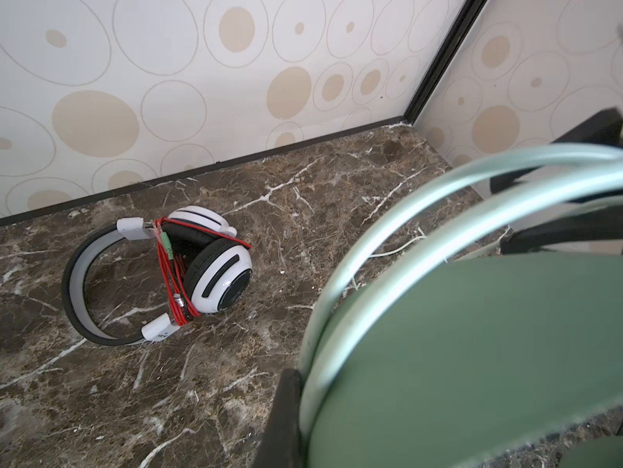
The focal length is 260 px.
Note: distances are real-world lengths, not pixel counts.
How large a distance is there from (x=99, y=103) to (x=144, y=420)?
399 millimetres

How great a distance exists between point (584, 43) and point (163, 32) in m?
0.72

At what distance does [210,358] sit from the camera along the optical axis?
35.2cm

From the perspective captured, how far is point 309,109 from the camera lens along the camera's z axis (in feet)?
1.94

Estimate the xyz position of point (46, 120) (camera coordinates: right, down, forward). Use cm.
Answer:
(-36.1, -14.5, 34.7)

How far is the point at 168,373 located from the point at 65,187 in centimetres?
33.8

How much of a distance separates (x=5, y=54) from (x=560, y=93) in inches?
34.76

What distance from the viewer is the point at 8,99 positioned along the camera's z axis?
31.2cm

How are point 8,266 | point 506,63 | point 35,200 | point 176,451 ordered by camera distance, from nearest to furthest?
point 176,451 < point 8,266 < point 35,200 < point 506,63

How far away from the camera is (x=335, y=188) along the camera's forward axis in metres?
0.56

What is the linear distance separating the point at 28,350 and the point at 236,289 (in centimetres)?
25.7

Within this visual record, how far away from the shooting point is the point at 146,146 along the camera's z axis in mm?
450

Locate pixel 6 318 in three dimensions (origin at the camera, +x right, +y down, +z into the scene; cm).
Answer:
(-38.8, 10.1, 32.3)

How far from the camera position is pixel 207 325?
1.222 ft

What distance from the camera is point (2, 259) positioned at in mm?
354

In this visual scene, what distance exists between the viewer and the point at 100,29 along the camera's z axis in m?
0.31

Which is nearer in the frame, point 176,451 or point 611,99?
point 176,451

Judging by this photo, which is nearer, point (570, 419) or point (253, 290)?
point (570, 419)

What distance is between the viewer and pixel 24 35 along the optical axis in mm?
282

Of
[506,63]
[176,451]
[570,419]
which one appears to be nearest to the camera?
[570,419]

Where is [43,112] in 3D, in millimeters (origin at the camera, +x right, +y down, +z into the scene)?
(-357, -151, 338)

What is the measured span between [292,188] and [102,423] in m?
0.43

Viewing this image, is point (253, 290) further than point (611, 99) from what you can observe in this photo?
No
